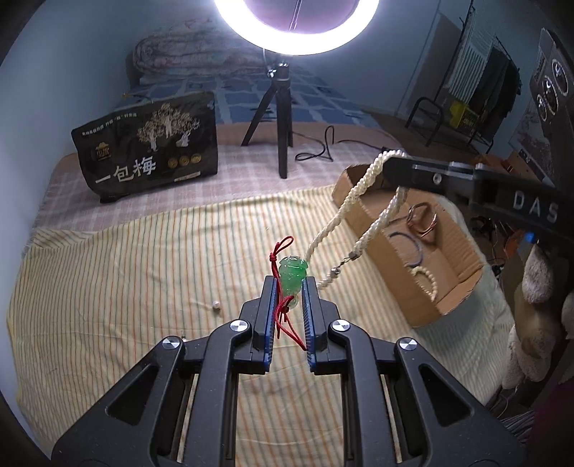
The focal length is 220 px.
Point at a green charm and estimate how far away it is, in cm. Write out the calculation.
Pixel: (291, 266)
Edge pixels: (287, 296), (295, 256)
Span in pixels = sqrt((295 - 287)^2 + (296 - 256)^2) = 41 px
Physical span: about 2.4 cm
Distance = focal length * physical span / span in pixels = 220 * 2.4 / 41 = 12.9 cm
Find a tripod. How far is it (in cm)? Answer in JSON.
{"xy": [280, 77], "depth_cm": 30.2}
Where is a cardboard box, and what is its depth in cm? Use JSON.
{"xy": [451, 258], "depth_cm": 31.9}
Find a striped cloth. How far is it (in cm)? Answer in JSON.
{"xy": [162, 269], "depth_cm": 24.4}
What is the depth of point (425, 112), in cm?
151.3
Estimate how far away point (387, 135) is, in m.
0.639
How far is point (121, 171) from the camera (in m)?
0.269
